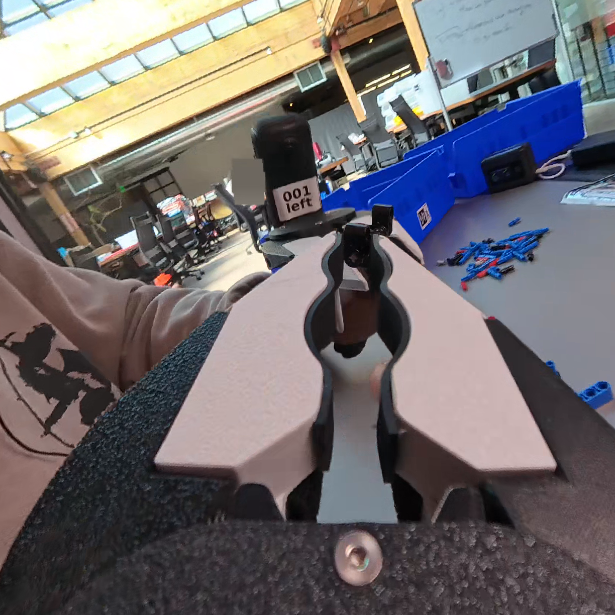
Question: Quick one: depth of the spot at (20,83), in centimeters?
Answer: 472.9 cm.

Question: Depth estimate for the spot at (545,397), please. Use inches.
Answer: 2.8 in.

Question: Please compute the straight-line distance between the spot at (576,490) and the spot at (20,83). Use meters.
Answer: 6.154 m.

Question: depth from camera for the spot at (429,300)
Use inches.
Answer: 3.8 in.

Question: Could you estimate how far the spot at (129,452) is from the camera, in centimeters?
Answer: 7.2 cm.

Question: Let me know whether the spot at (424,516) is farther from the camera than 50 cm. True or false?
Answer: False.

